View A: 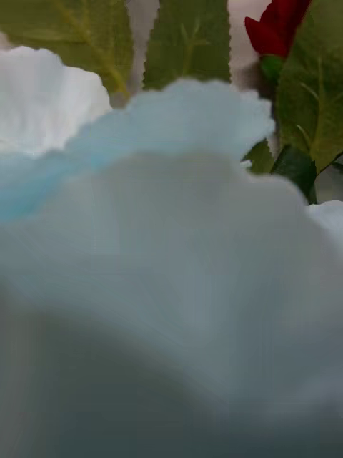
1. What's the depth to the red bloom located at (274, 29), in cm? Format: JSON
{"value_cm": 11.8}
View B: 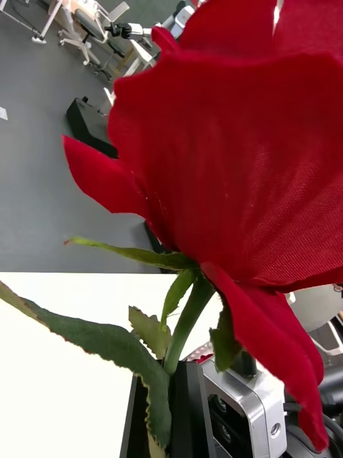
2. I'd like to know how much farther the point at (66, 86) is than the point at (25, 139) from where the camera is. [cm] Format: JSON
{"value_cm": 115.8}
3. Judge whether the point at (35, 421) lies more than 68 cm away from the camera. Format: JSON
{"value": false}
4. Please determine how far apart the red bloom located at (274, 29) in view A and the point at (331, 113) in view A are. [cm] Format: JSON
{"value_cm": 4.4}
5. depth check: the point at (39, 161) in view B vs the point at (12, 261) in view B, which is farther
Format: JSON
{"value": "point at (39, 161) in view B"}
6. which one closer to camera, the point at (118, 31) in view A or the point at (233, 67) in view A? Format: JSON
{"value": "point at (118, 31) in view A"}
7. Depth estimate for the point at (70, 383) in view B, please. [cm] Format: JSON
{"value_cm": 46.2}
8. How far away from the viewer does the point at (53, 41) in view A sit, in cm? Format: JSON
{"value_cm": 10.4}
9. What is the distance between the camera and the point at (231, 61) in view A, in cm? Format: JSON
{"value_cm": 14.1}
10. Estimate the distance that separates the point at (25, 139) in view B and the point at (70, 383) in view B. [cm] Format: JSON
{"value_cm": 213.6}
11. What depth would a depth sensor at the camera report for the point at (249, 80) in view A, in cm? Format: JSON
{"value_cm": 14.4}
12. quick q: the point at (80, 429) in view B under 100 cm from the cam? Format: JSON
{"value": true}
